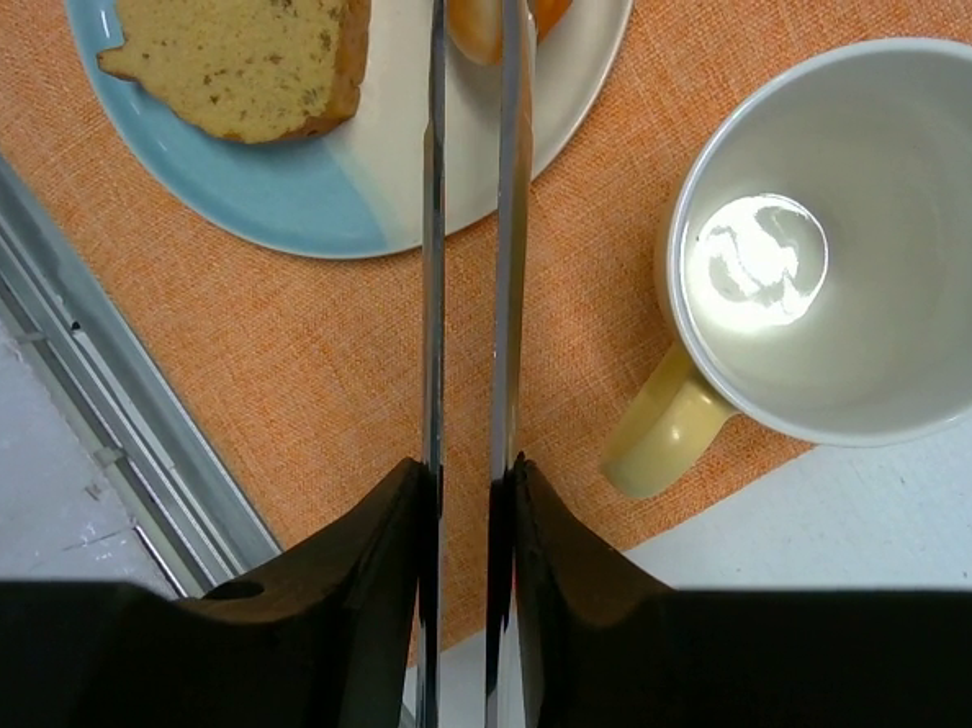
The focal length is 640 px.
Q1. Is the gripper pointing at the plate at x=337, y=195 tightly enough, meaning within 4 cm? True or false?
A1. False.

Q2. how far do I still have to push forward to be even with the plate at x=337, y=195
Measure in centimetres. Number only.
A2. 12.8

